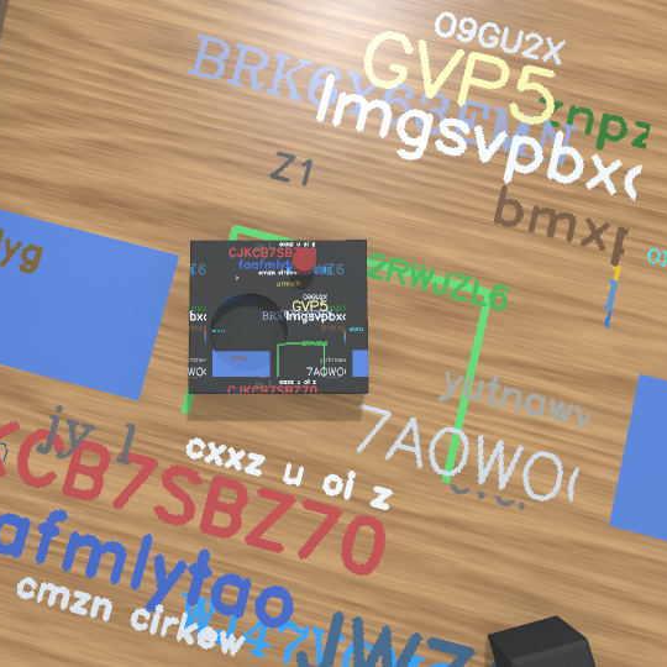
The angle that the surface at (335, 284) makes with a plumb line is 90 degrees.
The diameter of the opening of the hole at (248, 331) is 3.0 centimeters.
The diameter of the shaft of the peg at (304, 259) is 0.9 centimeters.
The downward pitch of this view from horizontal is 82 degrees.
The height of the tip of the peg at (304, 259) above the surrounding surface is 0.8 centimeters.
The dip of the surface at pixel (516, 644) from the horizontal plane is 90 degrees.
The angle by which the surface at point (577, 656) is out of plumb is 90 degrees.
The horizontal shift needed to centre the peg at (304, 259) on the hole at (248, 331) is 3.4 centimeters.
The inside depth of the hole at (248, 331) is 0.6 centimeters.
